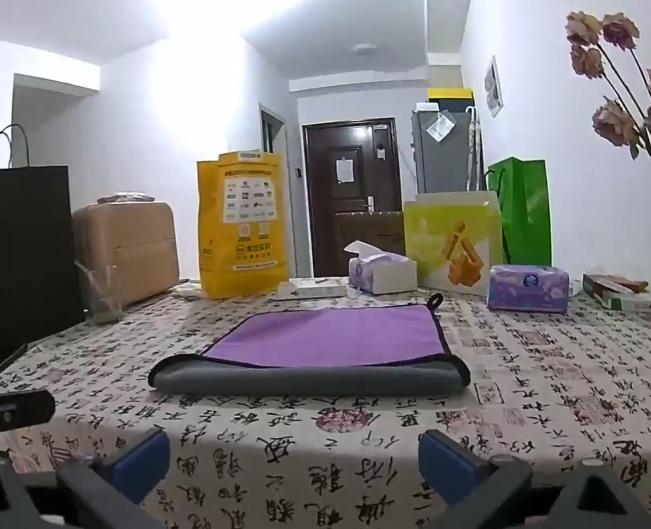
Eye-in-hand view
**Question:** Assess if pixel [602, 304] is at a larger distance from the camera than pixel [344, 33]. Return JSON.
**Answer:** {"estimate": false}

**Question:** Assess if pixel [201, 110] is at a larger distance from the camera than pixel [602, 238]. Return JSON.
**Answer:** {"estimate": true}

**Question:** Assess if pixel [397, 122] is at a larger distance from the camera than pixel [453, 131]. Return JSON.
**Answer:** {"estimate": true}

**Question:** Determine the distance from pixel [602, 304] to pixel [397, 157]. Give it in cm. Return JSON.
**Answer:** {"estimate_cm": 464}

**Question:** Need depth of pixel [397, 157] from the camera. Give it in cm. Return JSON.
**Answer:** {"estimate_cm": 502}

